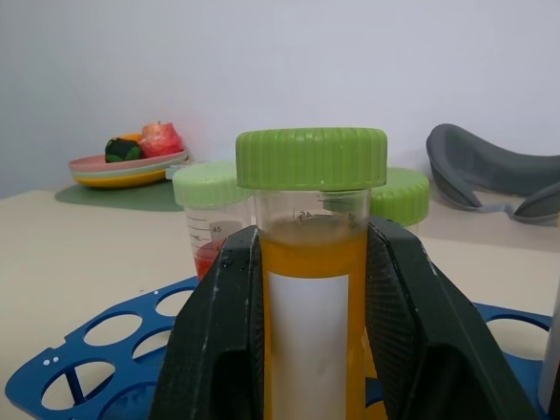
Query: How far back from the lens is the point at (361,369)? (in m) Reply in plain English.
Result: Approximately 0.090 m.
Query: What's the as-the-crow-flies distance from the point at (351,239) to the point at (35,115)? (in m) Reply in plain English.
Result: Straight line: 1.003 m.
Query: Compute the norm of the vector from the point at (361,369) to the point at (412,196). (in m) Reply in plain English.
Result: Just about 0.053 m.
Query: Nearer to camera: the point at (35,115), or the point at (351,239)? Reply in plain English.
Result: It's the point at (351,239).
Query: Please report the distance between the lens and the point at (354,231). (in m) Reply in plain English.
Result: Roughly 0.081 m.
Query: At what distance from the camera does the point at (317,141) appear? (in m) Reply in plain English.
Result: 0.072 m from the camera.
